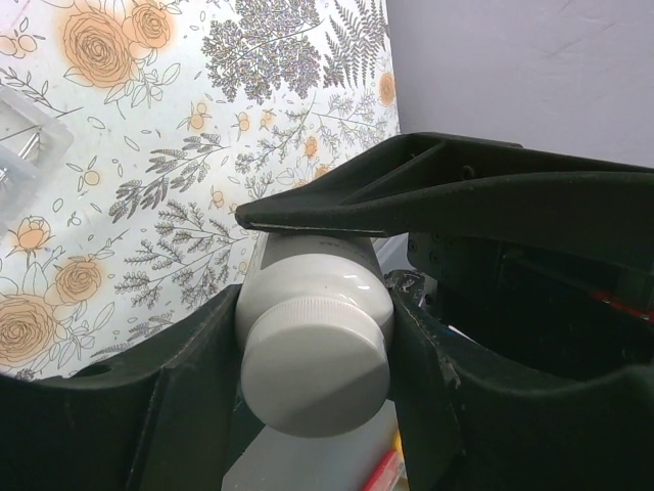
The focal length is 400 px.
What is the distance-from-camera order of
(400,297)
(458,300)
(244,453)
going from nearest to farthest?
1. (400,297)
2. (458,300)
3. (244,453)

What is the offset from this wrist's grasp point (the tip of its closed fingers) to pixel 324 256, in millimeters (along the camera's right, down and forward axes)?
(3, -16, -27)

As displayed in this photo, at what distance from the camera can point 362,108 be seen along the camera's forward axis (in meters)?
0.48

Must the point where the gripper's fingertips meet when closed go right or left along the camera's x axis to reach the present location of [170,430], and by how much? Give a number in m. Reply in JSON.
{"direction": "left", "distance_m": 0.027}

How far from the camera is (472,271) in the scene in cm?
15.6

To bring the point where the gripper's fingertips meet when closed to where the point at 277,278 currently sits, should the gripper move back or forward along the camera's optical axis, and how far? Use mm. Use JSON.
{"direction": "back", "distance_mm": 34}

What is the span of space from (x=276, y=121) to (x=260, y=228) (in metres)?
0.26

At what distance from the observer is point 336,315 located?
0.338 ft

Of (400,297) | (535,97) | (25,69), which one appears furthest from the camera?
(535,97)

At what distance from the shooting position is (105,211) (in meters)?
0.26

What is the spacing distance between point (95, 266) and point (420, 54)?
475 millimetres

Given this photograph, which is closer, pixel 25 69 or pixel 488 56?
pixel 25 69

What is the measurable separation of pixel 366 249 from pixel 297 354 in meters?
0.05

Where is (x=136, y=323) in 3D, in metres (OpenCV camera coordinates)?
(-0.131, 0.053, 0.286)

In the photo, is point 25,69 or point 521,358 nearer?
point 521,358

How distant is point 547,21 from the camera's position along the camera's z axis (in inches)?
17.37

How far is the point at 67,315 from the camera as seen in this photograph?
0.25 metres

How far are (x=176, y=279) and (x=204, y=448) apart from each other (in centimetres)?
22.6

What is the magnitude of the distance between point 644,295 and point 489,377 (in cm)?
7.2

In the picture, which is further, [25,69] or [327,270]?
[25,69]

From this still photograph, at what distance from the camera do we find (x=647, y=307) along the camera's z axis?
0.356 feet

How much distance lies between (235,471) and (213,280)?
0.20m

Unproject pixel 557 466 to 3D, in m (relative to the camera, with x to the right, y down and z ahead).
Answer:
(0.029, 0.026, 0.048)

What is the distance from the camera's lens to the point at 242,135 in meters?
0.34

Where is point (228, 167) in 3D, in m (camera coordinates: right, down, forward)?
(-0.075, -0.067, 0.330)

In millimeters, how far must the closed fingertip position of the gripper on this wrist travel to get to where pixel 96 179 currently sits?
180

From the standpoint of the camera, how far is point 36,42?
0.21 metres
